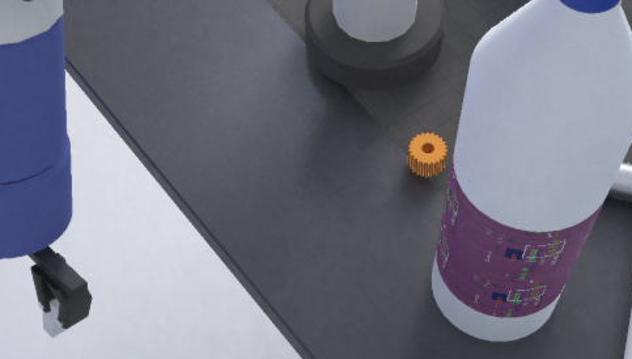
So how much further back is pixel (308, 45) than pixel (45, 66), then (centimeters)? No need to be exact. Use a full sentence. Pixel (308, 45) sits deeper in the scene than pixel (45, 66), by 35cm.
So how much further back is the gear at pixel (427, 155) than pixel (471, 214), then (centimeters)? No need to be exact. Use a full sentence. The gear at pixel (427, 155) sits deeper in the scene than pixel (471, 214), by 17cm.
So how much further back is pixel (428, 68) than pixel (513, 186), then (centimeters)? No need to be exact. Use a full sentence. Pixel (428, 68) sits deeper in the scene than pixel (513, 186), by 28cm.
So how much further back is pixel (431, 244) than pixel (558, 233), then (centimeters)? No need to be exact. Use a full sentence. Pixel (431, 244) sits deeper in the scene than pixel (558, 233), by 17cm.
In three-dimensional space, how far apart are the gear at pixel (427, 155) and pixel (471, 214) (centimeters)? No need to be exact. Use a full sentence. The vector from the gear at pixel (427, 155) to pixel (471, 214) has a length of 18cm.
